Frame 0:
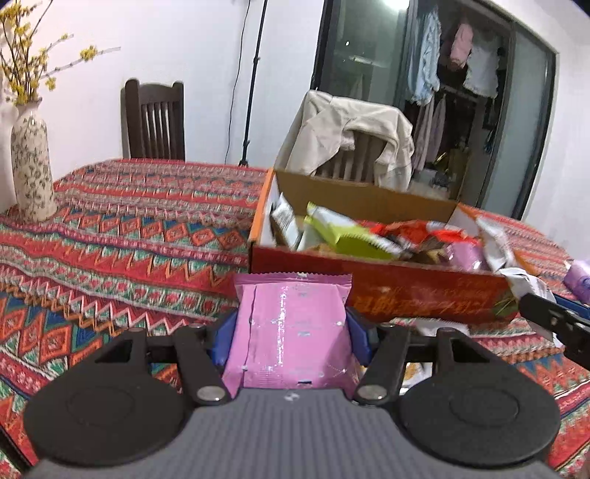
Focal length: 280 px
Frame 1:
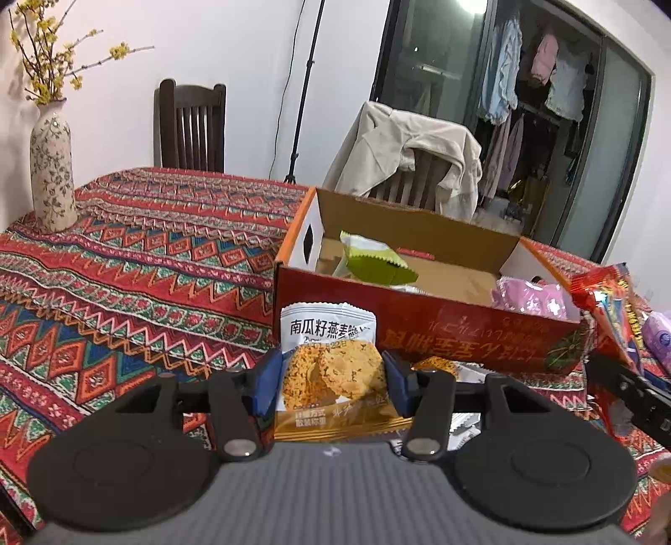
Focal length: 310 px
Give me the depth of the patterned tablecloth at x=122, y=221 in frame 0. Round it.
About 34 cm from the camera.
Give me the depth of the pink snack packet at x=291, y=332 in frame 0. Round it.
It's roughly 13 cm from the lens.
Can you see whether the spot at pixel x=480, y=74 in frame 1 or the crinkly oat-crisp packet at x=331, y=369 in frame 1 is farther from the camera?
The spot at pixel x=480, y=74 in frame 1 is more distant.
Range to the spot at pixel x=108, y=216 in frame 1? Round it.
Around 39 cm.
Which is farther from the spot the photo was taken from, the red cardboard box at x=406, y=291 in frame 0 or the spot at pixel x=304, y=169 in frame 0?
It's the spot at pixel x=304, y=169 in frame 0.
